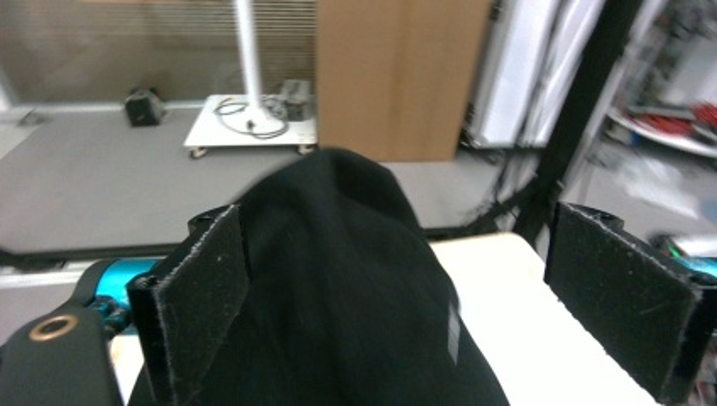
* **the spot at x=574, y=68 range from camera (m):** 1.11
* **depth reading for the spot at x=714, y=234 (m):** 1.68
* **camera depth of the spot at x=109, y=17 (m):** 2.06
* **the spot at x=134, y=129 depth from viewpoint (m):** 2.18
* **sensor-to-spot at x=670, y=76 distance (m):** 2.39
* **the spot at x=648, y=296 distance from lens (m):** 0.07
